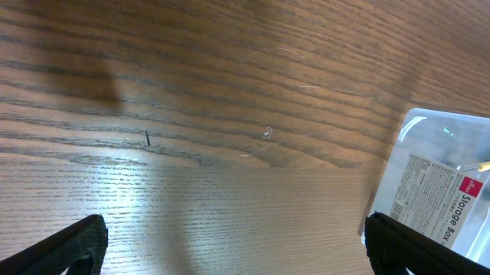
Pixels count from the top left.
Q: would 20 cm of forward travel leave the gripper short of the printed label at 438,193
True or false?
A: false
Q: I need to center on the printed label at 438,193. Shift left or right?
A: right
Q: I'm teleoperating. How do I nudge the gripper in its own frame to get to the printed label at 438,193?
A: right: 16.4 cm, down: 6.2 cm, forward: 9.6 cm
